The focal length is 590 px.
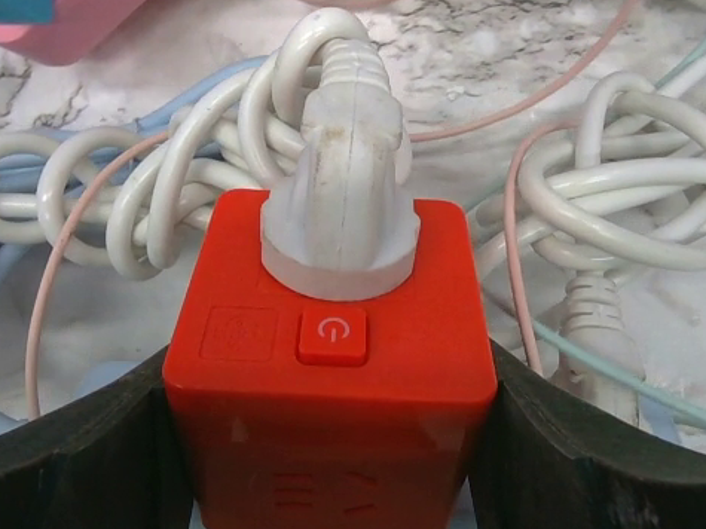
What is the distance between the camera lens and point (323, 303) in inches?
4.22

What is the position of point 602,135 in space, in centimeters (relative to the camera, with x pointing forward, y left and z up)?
(19.2, -8.3, 4.3)

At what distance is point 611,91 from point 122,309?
0.685ft

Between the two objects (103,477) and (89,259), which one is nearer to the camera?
(103,477)

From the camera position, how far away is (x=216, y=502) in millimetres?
114

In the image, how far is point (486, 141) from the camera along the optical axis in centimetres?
23.8

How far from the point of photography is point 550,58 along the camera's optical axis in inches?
9.22

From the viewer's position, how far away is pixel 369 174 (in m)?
0.10

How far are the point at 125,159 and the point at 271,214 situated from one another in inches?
3.70

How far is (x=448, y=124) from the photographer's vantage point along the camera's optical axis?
0.782 feet

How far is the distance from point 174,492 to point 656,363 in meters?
0.20

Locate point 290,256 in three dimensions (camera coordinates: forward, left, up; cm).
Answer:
(10.5, 1.1, 0.1)

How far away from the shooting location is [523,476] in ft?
0.30

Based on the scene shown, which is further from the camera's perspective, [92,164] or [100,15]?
[100,15]

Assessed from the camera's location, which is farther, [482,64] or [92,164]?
[482,64]

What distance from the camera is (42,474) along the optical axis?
67mm

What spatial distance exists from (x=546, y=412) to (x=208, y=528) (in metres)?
0.07

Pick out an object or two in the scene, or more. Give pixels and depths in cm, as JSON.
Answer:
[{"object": "red cube socket", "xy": [333, 388], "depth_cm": 9.7}, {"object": "white plug", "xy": [338, 195], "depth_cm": 10.0}]
